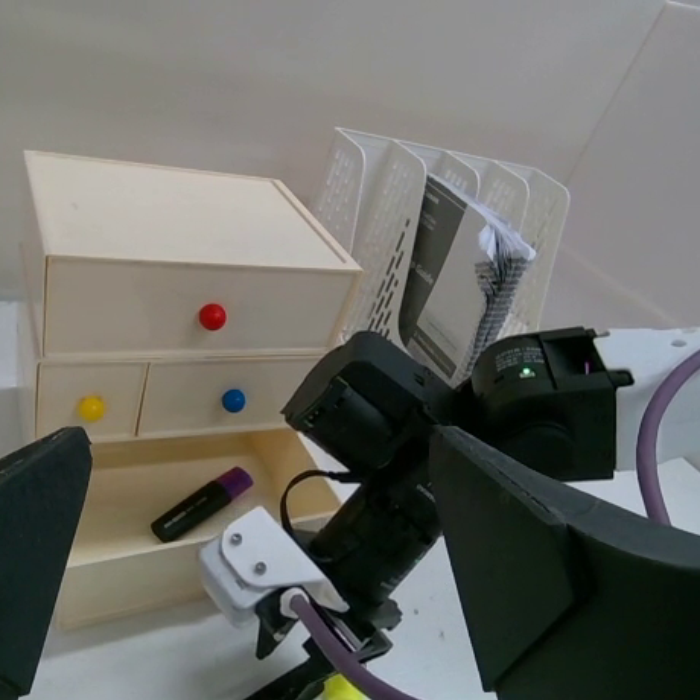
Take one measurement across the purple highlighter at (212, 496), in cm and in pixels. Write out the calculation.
True size ≈ 10.1 cm
Endpoints: (157, 536), (246, 473)
Apparent size = √((246 − 157)² + (536 − 473)²) = 109 px
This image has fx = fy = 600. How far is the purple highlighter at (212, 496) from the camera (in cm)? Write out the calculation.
Depth = focal length × true size / apparent size = 600 × 10.1 / 109 = 55.6 cm
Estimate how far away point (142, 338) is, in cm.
41.2
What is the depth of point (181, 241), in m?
0.408
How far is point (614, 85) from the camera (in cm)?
89.3
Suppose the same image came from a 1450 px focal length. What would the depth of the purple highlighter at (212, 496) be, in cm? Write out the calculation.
Depth = focal length × true size / apparent size = 1450 × 10.1 / 109 = 134.4 cm
